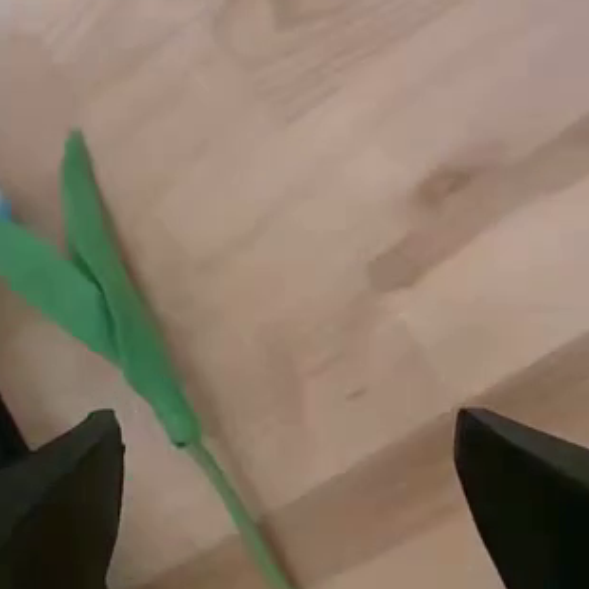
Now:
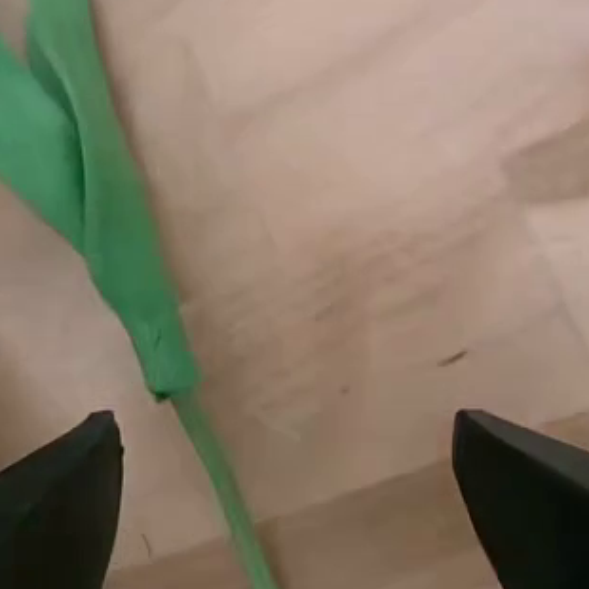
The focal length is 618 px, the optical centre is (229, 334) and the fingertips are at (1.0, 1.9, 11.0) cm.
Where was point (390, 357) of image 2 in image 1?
[319, 399]
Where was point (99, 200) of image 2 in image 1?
[123, 329]
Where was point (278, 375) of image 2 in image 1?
[252, 420]
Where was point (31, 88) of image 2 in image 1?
[77, 274]
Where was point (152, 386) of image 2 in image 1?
[174, 439]
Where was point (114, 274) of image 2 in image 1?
[138, 373]
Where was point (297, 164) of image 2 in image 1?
[244, 288]
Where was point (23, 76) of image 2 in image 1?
[72, 268]
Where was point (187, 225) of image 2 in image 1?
[182, 337]
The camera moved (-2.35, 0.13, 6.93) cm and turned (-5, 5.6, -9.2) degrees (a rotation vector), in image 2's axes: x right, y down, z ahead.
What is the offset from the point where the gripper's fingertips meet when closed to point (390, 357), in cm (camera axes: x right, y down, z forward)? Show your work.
Same point in image 1: (319, 399)
Lens distortion: small
With the camera's turn undone = (319, 399) rotated by (5, -5.6, 9.2) degrees = (251, 353)
Disparity in x = 251 - 390 = -139 px
Pixels from centre = 251 - 229 = 22 px
Depth = (focal length × move right - pixels from centre × move ahead) / disparity = (618 × (-2.35) - 22 × 6.93) / (-139) = (-1452.3 - 152.46) / (-139) = -1604.76 / (-139) = 11.5 cm
Right of the camera = (x - centre x) × depth / focal length = (390 - 229) × 11.5 / 618 = 3.0 cm
Down from the camera = (y - centre y) × depth / focal length = (357 - 334) × 11.5 / 618 = 0.4 cm
From the fingertips = (right, down, depth) - fingertips = (3.0, 0.4, 11.5) - (1.0, 1.9, 11.0) = (2.0, -1.5, 0.5) cm
If I closed now, would that point be between the fingertips? maybe
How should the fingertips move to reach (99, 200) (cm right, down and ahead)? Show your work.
Same point in image 1: (123, 329)
Lens distortion: small
With the camera's turn undone = (123, 329) rotated by (5, -5.6, 9.2) degrees = (66, 252)
Disparity in y = 252 - 200 = 52 px
Pixels from centre = 252 - 334 = -82 px
Depth = (focal length × move down - pixels from centre × move ahead) / disparity = (618 × 0.13 - (-82) × 6.93) / 52 = (80.34 - (-568.26)) / 52 = 648.6 / 52 = 12.5 cm
Right of the camera = (x - centre x) × depth / focal length = (99 - 229) × 12.5 / 618 = -2.6 cm
Down from the camera = (y - centre y) × depth / focal length = (200 - 334) × 12.5 / 618 = -2.7 cm
From the fingertips = (right, down, depth) - fingertips = (-2.6, -2.7, 12.5) - (1.0, 1.9, 11.0) = (-3.6, -4.6, 1.5) cm
If I closed now, would that point be between the fingertips? no
